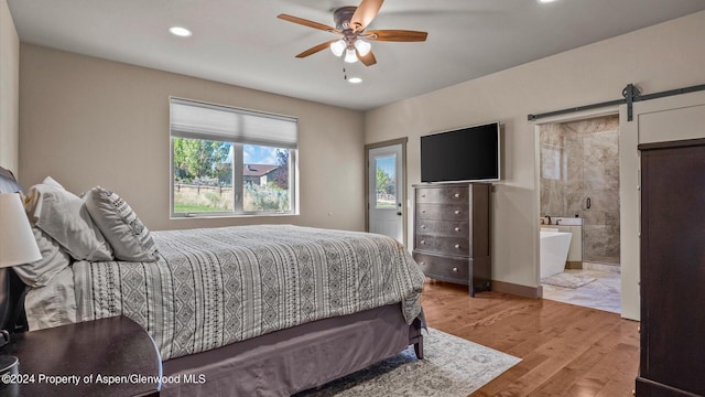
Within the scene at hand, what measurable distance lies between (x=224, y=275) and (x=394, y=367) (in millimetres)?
1331

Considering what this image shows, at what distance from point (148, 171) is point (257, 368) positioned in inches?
125

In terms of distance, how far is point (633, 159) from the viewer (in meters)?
3.21

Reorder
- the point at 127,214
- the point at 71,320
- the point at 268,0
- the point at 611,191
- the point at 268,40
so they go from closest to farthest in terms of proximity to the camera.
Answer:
the point at 71,320, the point at 127,214, the point at 268,0, the point at 268,40, the point at 611,191

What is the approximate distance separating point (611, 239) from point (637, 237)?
115 inches

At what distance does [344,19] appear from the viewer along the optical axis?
2842mm

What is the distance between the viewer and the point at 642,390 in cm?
172

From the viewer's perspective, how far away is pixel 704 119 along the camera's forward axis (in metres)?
2.87

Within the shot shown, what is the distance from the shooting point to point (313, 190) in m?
5.44

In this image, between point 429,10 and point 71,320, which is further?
point 429,10

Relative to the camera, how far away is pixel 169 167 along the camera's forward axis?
4203 mm

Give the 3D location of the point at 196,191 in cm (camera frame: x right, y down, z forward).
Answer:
(-197, -9, 446)

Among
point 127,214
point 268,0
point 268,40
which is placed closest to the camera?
point 127,214

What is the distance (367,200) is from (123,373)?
527 cm

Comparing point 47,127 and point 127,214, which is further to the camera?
point 47,127

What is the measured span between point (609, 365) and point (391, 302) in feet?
5.02

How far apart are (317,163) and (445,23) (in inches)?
117

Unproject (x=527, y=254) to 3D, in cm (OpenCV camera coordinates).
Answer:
(199, 64, 403)

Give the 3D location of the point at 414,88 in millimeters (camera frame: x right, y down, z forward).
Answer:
(859, -1512, 4867)

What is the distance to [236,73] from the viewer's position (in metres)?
4.21

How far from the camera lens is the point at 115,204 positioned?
161 centimetres

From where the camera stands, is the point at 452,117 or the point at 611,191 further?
the point at 611,191

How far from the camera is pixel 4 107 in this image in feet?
8.75
